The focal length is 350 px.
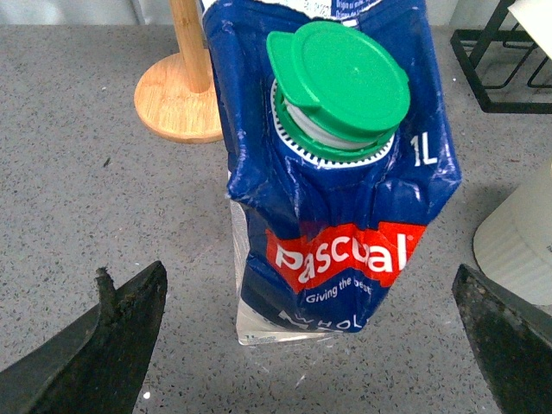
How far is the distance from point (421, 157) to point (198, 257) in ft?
0.696

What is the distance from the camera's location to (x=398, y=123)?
0.241 ft

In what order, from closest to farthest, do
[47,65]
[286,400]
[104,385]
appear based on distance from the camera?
[104,385], [286,400], [47,65]

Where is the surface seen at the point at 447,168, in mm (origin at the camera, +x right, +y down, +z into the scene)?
(38, -9, 77)

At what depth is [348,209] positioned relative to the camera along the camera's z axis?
0.088 m

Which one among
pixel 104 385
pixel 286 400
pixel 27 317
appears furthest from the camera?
pixel 27 317

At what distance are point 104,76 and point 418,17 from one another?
14.90 inches

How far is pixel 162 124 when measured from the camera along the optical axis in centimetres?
32.4

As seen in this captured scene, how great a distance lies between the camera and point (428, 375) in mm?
223

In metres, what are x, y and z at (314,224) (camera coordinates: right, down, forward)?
(0.009, 0.004, 0.083)

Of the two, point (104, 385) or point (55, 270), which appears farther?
point (55, 270)

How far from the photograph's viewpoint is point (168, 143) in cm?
32.6

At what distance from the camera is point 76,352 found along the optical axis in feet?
0.210

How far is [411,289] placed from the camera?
0.255m

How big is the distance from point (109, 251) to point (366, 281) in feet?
0.747

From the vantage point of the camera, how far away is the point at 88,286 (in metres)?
0.248

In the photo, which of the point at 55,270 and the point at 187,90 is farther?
the point at 187,90

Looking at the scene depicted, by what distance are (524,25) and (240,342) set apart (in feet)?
1.159

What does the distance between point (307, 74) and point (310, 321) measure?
7.0cm

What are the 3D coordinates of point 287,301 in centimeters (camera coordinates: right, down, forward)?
(0.3, 2.8, 10.2)

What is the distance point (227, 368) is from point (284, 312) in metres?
0.135

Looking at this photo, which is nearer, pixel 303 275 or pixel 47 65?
pixel 303 275

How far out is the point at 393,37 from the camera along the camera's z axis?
86 mm
